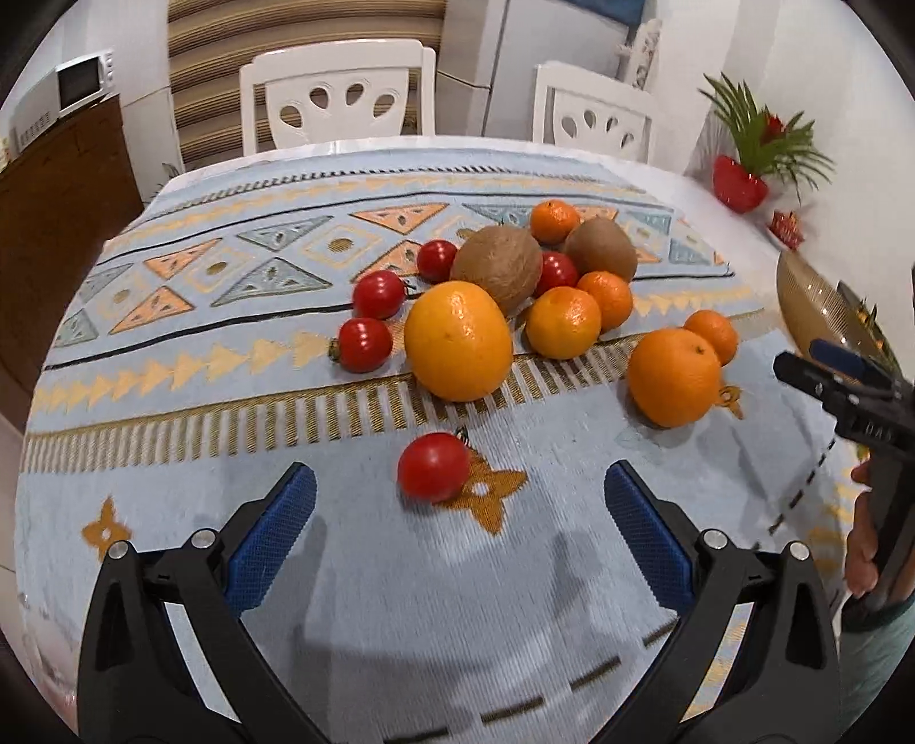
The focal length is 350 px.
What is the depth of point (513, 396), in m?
0.18
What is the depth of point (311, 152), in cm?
40.2
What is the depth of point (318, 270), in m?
0.22
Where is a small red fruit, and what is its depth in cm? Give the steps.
Location: (363, 342)
Edge pixels: (347, 369), (378, 319)
Size in pixels = √((378 − 347)² + (369 − 319)²) = 59 px
Physical size ≈ 2.9 cm
Distance from the camera = focal length × physical size ÷ size in pixels = 350 × 2.9 ÷ 59 = 17.2 cm
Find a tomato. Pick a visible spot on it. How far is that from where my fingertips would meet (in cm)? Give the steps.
Where the fingertips would meet: pixel (457, 459), depth ≈ 13.1 cm
Tomato: pixel (433, 469), depth ≈ 13.0 cm
Forward = object depth − fingertip depth = 13.0 − 13.1 = -0.1 cm
Right of the fingertips ≈ -0.9 cm
Down from the fingertips ≈ 0.4 cm
Straight-line distance = √(forward² + right² + down²) = √((-0.1)² + (-0.9)² + 0.4²) = 1.0 cm
